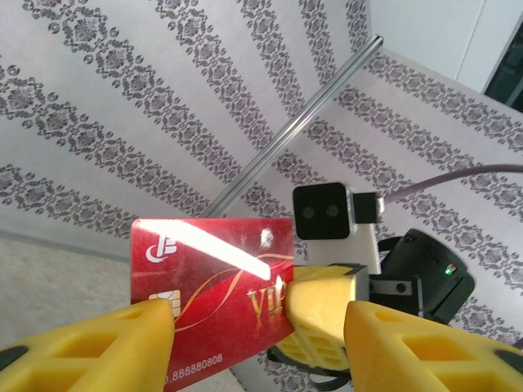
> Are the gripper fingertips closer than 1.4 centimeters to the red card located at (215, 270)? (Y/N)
N
